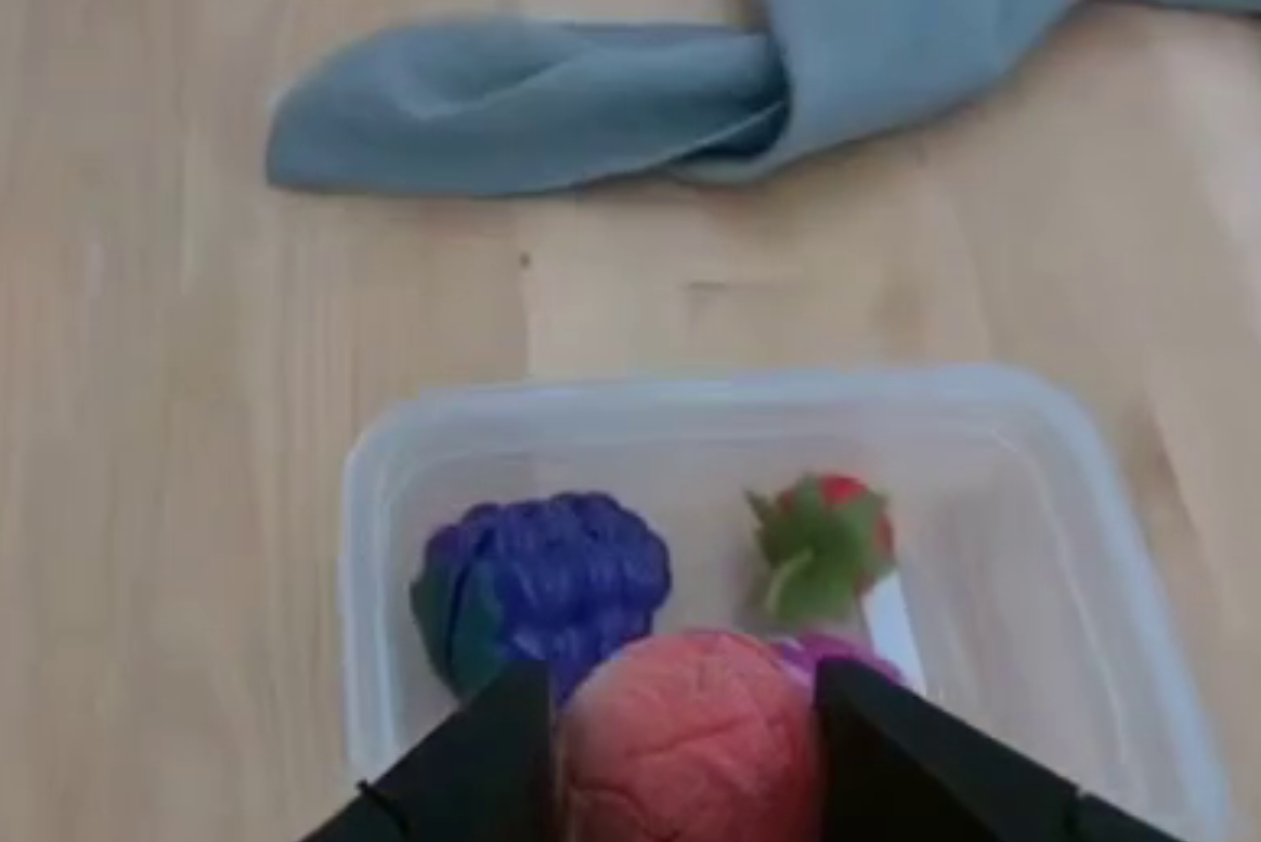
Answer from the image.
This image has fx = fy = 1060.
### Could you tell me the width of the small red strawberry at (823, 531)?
Approximately 2.9 cm

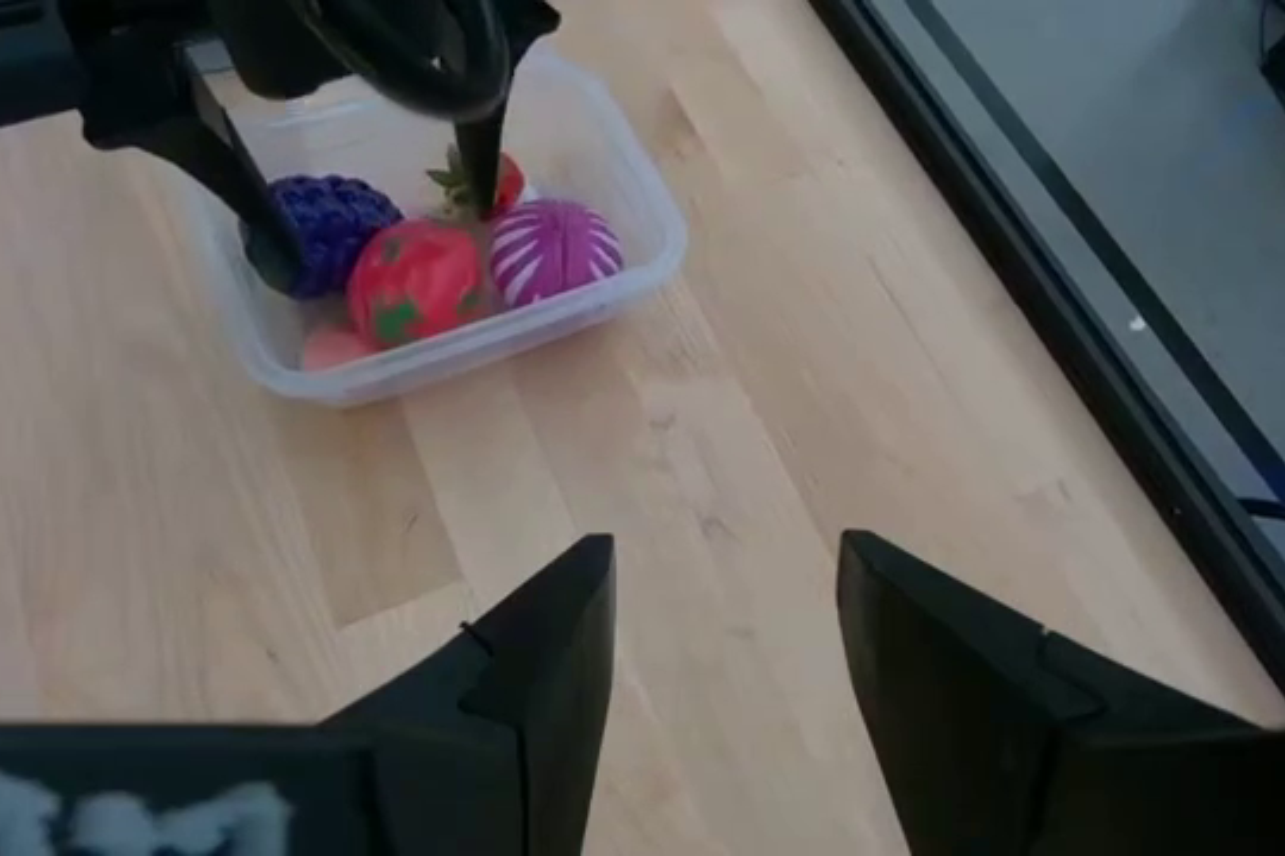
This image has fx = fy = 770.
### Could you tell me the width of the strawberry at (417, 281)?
Approximately 5.0 cm

